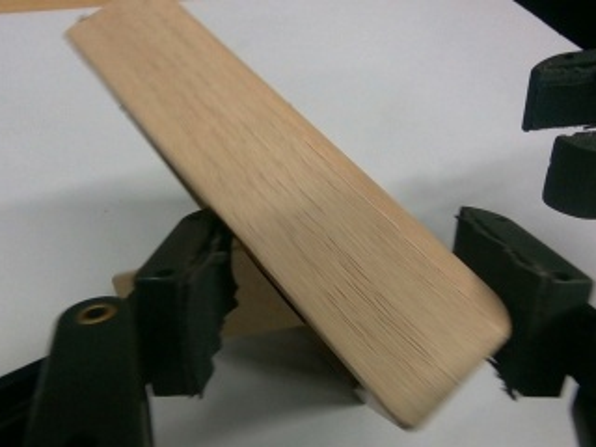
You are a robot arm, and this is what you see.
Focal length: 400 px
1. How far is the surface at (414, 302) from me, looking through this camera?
~8.4 centimetres
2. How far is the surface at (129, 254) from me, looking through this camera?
~18.9 centimetres
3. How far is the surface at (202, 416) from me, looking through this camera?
~15.6 centimetres
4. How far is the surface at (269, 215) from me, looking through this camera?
~9.1 centimetres
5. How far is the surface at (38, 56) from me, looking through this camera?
~25.5 centimetres
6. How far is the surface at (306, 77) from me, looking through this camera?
~29.8 centimetres
